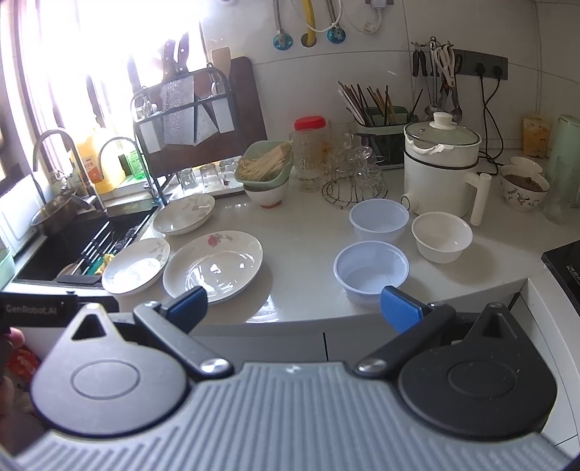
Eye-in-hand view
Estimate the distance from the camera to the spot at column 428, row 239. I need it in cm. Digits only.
47.9
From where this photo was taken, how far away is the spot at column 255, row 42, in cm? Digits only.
65.4
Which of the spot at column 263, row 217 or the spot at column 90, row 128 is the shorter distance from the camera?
spot at column 263, row 217
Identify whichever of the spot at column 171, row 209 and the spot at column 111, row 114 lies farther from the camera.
spot at column 111, row 114
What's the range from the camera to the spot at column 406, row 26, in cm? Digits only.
59.9
